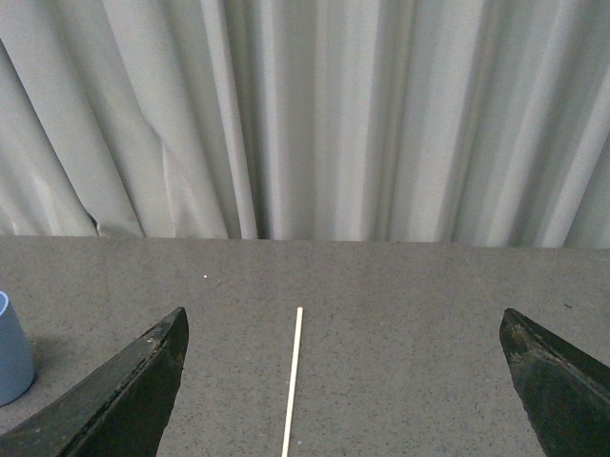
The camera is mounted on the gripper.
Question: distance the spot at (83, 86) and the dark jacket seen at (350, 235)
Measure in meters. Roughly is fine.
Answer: no dark jacket in this image

Question: How far does the camera sit from the chopstick? Measure in meters. Roughly is fine.
Answer: 0.42

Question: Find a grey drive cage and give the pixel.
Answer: no grey drive cage in this image

